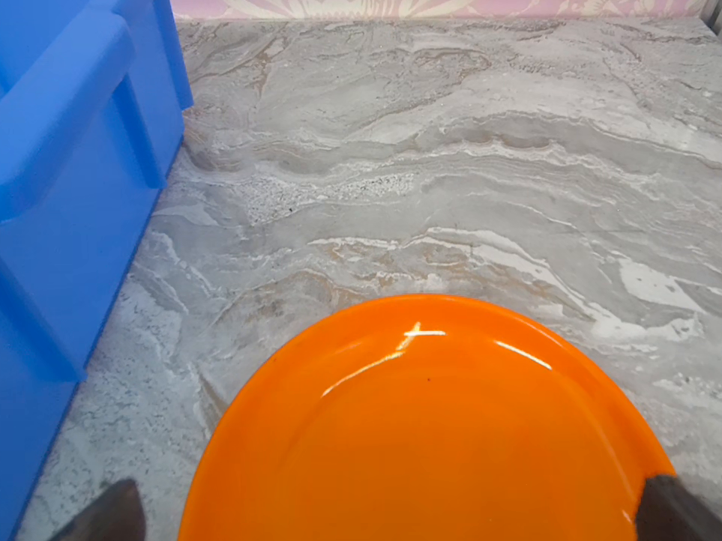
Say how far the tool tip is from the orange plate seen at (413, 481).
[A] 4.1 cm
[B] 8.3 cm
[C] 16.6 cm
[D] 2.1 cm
B
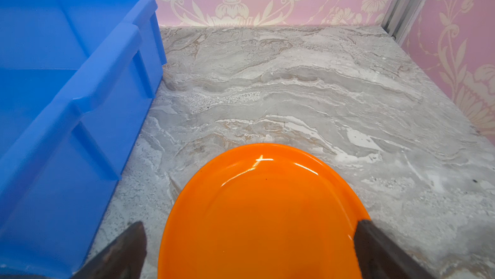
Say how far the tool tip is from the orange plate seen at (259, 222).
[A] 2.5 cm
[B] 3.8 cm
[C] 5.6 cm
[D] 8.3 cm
D
